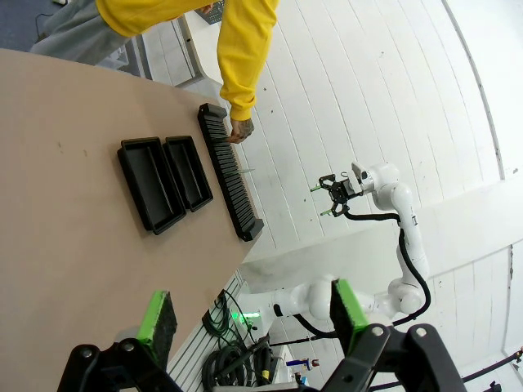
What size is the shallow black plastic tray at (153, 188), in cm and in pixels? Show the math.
Physical size ≈ 19.2 cm
Edges: (135, 138), (167, 227)
Size in pixels = √((167 - 135)² + (227 - 138)²) = 95 px
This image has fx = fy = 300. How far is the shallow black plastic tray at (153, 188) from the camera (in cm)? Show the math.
Depth = focal length × physical size / size in pixels = 300 × 19.2 / 95 = 60.6 cm
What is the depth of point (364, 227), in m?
2.05
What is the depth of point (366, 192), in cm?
100.6
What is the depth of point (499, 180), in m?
1.76
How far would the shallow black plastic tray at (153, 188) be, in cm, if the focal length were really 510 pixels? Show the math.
Depth = focal length × physical size / size in pixels = 510 × 19.2 / 95 = 103.1 cm
